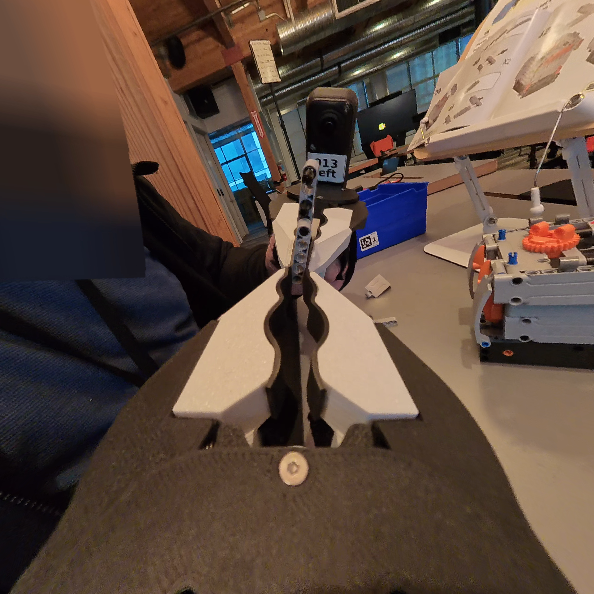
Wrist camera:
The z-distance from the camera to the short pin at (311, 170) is 12.0 cm.
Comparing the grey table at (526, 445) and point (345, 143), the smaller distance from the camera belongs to the grey table at (526, 445).
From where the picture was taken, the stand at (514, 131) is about 26.9 cm away.
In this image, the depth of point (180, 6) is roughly 326.7 cm.
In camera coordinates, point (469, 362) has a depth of 23.4 cm.
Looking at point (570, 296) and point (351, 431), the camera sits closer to point (351, 431).
